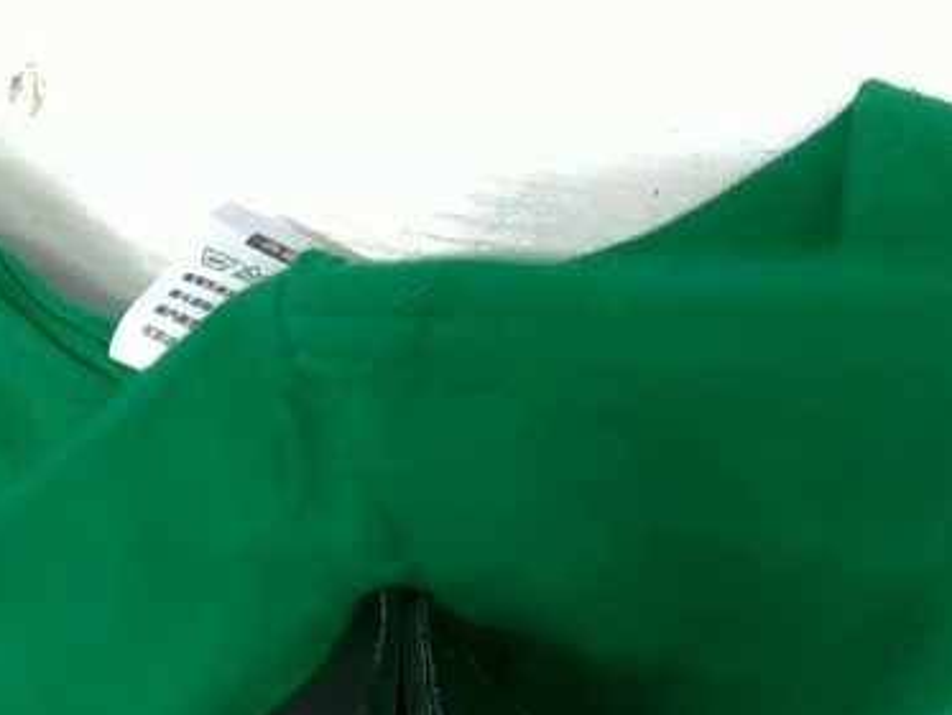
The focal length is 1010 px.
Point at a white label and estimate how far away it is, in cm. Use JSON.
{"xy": [243, 248], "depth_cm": 14.5}
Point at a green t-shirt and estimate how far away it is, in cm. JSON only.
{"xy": [782, 468], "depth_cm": 12.0}
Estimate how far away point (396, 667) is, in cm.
11.2
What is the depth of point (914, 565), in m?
0.120
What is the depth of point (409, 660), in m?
0.114
